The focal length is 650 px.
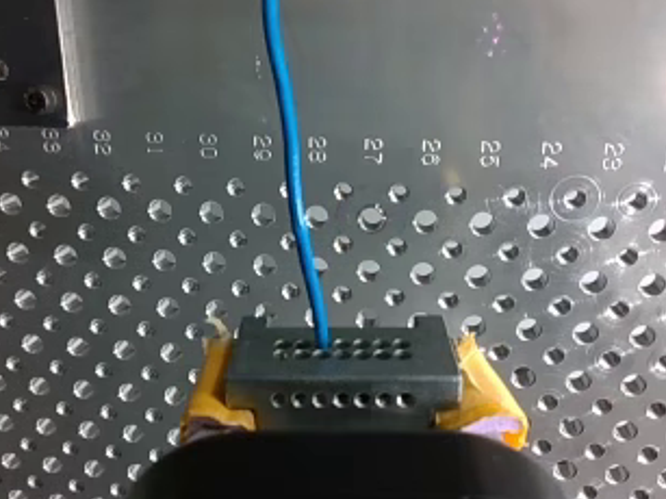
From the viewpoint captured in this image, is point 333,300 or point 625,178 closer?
point 625,178

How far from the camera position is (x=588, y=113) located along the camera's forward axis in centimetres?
21.8

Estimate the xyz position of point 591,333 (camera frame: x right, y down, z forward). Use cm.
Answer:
(9.5, 3.1, 24.1)

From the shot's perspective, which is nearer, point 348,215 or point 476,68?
point 476,68

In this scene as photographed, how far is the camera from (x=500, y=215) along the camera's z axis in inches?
9.15

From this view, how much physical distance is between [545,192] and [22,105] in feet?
0.617

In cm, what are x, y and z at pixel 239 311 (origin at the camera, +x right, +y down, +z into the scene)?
(-3.7, 2.4, 25.7)

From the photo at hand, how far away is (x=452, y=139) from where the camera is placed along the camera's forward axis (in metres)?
0.226

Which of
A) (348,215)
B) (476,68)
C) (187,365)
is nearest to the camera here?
(476,68)

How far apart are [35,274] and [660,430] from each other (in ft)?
0.828

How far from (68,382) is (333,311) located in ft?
0.394

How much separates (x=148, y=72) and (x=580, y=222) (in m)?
0.160

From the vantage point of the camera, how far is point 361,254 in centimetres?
24.3

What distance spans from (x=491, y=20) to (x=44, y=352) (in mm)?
217

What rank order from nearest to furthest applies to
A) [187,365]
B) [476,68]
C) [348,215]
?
[476,68] < [348,215] < [187,365]

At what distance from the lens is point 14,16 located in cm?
22.9

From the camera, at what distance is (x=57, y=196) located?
252 mm

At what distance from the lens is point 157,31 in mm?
228

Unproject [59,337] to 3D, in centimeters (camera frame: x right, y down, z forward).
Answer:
(-11.4, 3.7, 27.1)

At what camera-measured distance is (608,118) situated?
0.218 metres

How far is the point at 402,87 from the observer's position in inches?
8.79

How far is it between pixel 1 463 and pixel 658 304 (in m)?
0.285
